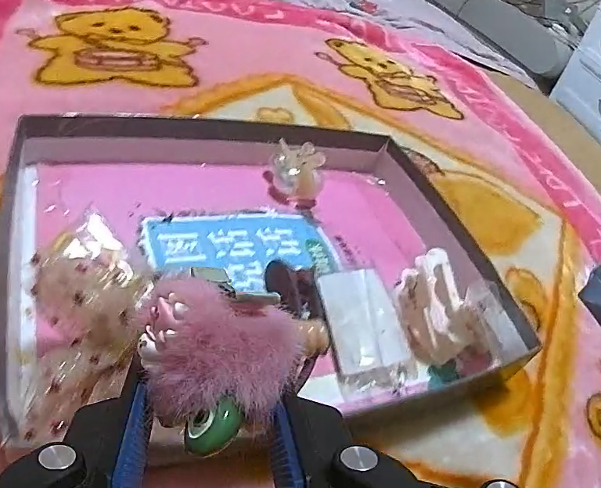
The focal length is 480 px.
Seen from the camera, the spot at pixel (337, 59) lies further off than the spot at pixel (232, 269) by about 35.0 cm.
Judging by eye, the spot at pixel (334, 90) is 54.8 cm from the camera.
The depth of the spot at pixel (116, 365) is 18.6 cm.
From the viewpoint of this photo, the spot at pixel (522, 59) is 171.3 cm away.
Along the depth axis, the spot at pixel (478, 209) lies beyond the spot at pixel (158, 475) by 28.0 cm.
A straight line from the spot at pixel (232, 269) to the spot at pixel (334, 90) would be 33.9 cm long.
